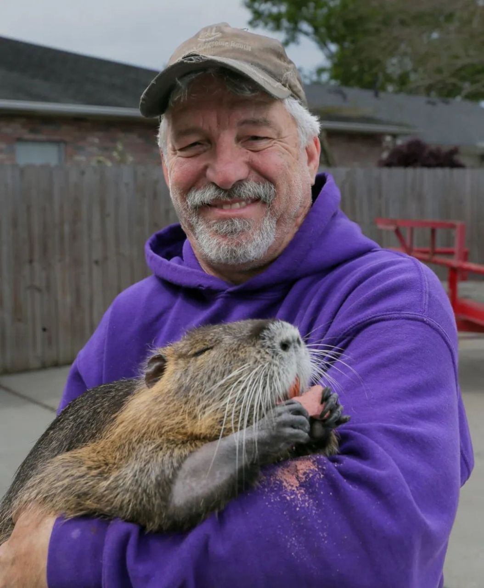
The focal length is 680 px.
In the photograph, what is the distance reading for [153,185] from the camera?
8.36 m

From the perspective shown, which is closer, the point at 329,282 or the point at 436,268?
the point at 329,282

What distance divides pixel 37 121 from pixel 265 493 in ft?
37.9

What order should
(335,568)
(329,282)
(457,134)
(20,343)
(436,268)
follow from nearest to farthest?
(335,568)
(329,282)
(20,343)
(436,268)
(457,134)

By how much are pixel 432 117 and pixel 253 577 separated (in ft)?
89.5

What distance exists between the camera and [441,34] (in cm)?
2639

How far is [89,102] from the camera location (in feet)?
41.7

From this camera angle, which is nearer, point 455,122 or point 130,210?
point 130,210

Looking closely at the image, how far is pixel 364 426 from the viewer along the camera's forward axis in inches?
55.1

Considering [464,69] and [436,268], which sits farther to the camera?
[464,69]

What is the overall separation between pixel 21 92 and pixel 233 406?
11810 millimetres

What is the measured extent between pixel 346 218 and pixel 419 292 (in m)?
0.57

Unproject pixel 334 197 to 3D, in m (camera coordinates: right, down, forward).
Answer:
(0.29, -0.30, 2.13)

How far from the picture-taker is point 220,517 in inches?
52.1

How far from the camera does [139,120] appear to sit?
13.0m

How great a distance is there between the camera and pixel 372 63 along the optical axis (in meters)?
31.5

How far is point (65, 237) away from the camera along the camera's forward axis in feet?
24.9

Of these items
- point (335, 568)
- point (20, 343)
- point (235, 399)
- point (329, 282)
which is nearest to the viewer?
point (335, 568)

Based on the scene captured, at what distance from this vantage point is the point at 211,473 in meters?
1.40

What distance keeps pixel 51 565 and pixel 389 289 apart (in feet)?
3.23

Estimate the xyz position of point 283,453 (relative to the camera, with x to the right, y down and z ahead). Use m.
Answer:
(0.09, 0.33, 1.43)

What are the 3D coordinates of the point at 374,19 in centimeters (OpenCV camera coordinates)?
(569, -1180, 2941)

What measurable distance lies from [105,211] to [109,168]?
50 cm
